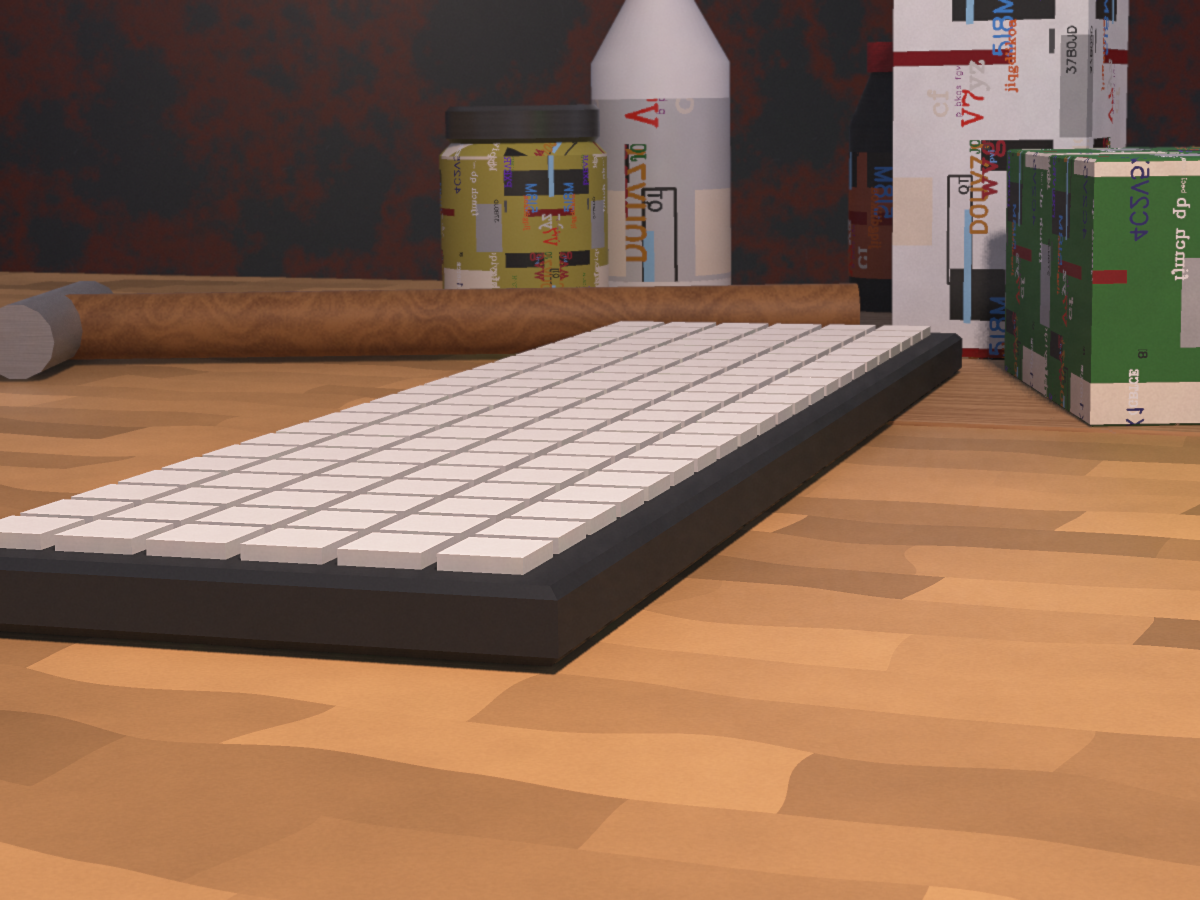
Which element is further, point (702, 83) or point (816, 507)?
point (702, 83)

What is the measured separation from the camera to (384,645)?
1.303 ft

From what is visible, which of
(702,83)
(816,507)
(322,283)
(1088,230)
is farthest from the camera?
(322,283)

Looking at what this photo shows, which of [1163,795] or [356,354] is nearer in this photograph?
[1163,795]

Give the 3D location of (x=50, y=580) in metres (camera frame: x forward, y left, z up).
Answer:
(0.416, 0.099, -0.024)

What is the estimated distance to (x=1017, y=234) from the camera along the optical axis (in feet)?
2.522

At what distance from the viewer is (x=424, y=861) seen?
294 millimetres

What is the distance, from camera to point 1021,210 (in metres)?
0.761

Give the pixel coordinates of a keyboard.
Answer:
(472, 497)

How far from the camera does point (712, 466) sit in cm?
51.2

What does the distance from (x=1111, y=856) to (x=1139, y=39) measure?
3235 millimetres

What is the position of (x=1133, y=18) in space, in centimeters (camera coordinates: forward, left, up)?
(337.0, -78.3, 63.3)

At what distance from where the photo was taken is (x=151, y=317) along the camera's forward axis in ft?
2.816

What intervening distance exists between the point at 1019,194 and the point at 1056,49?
0.074 metres

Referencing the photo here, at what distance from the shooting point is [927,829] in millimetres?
304

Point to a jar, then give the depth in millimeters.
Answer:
(523, 198), 923 millimeters

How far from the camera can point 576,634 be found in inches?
15.60

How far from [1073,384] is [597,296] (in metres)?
0.229

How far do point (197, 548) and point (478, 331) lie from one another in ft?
1.463
